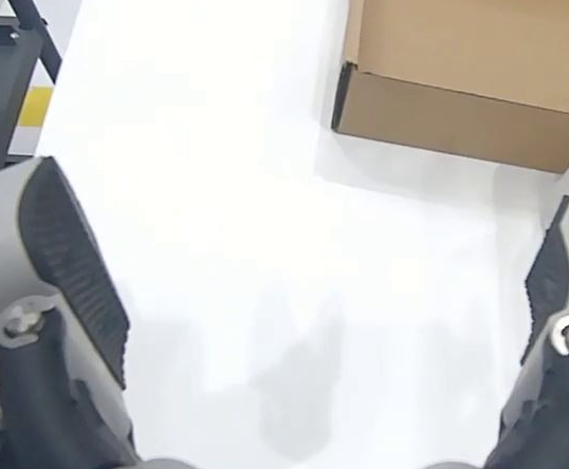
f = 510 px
[request] Is the spot at pixel (x=159, y=334) further away from the camera than the spot at pixel (x=288, y=66)? Write 1 for yes and 0 for no.
[reply] 0
[request] How far does the camera sit from the spot at pixel (x=210, y=368)? In centimetres, please.
[reply] 27.9cm.
[request] The spot at pixel (x=546, y=360) vs the spot at pixel (x=498, y=271): is the first one farther from the camera? Write 1 for yes and 0 for no.
[reply] 0
[request] So how far away from us is the spot at pixel (x=190, y=401) in this picture? In centimetres, please.
[reply] 27.3cm.
[request] In this picture, how far from the camera is the spot at pixel (x=245, y=236)? In centimetres, please.
[reply] 30.6cm.
[request] Any idea how far the spot at pixel (x=190, y=401) is from the spot at pixel (x=159, y=334)? In centimetres, please.
[reply] 4.0cm.
[request] Estimate how far the spot at pixel (x=210, y=368) lies from the spot at pixel (x=245, y=236) in the physical scene. In centimetres, please.
[reply] 7.8cm.
